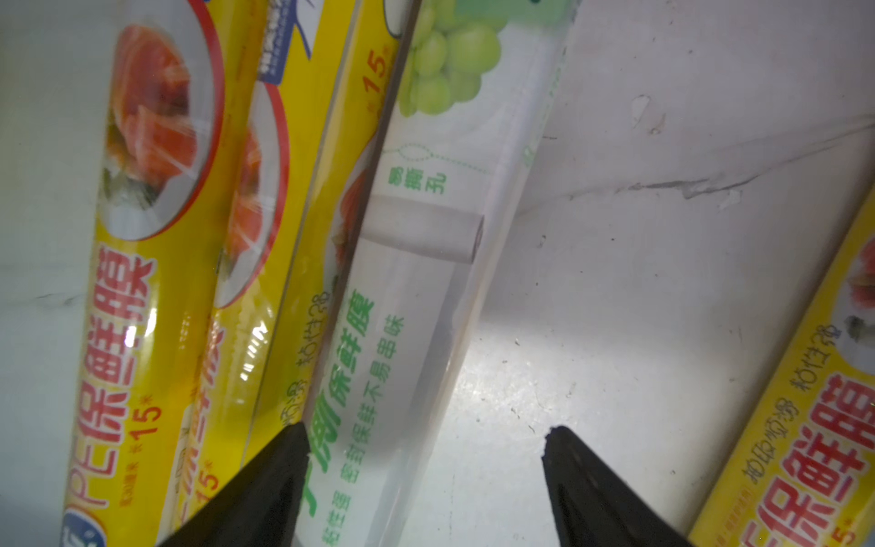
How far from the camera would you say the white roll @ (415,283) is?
89mm
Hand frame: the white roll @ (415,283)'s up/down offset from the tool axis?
44mm up
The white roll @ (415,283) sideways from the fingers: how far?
5mm left
